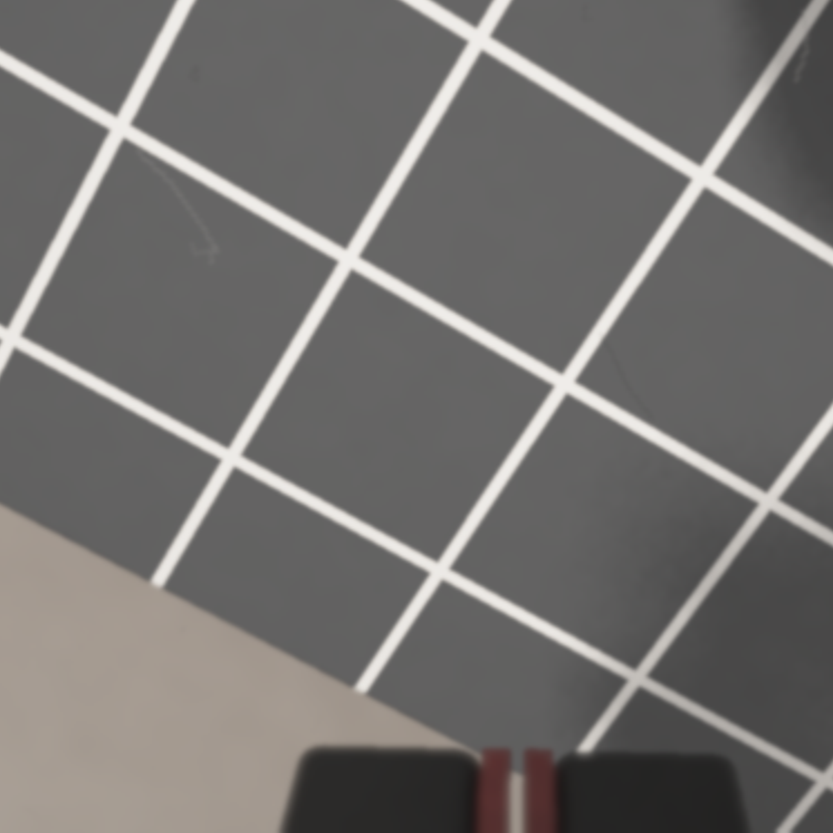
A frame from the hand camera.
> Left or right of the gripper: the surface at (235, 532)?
left
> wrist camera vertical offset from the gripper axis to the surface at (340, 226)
up by 12 mm
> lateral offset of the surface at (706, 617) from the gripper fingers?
right by 35 mm
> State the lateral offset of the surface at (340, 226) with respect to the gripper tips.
left by 33 mm
